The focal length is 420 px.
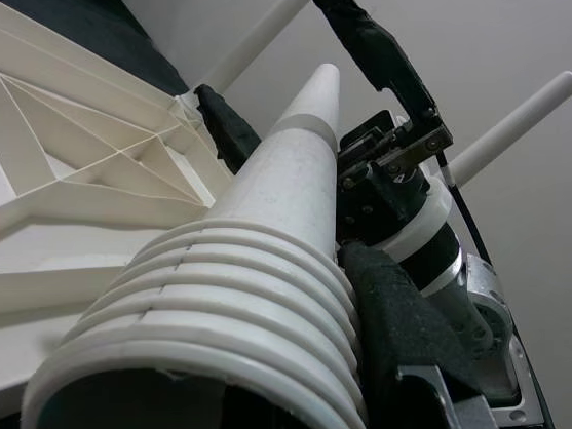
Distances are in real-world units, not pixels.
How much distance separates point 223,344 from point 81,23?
2.165ft

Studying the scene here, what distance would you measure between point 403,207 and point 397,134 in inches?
1.33

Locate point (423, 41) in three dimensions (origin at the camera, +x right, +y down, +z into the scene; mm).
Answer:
(227, -285, 682)

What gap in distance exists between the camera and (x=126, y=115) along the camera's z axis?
442mm

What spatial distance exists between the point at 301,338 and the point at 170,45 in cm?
85.7

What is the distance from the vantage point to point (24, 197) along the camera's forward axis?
23.6 centimetres

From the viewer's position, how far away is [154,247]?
0.260ft

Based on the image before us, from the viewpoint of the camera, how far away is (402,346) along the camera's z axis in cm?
6.5

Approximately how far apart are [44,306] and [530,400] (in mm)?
290

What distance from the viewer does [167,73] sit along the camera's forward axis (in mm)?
768

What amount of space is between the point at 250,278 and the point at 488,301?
0.192 m

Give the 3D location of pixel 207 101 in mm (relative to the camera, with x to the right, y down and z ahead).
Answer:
(-38, -56, 210)

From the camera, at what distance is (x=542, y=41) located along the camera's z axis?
618 millimetres

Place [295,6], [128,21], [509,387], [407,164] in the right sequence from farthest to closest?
[128,21] → [295,6] → [509,387] → [407,164]

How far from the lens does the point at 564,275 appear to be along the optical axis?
0.605m

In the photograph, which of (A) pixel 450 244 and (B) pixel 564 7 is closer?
(A) pixel 450 244

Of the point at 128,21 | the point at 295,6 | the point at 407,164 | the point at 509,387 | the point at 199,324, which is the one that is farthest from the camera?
the point at 128,21

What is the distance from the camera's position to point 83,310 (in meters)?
0.234

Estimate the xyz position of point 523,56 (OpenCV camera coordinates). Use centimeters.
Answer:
(36.5, -24.3, 62.8)

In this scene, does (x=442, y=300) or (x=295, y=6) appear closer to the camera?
(x=442, y=300)

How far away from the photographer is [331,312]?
69 mm

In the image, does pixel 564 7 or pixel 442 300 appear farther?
pixel 564 7

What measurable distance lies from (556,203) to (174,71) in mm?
696
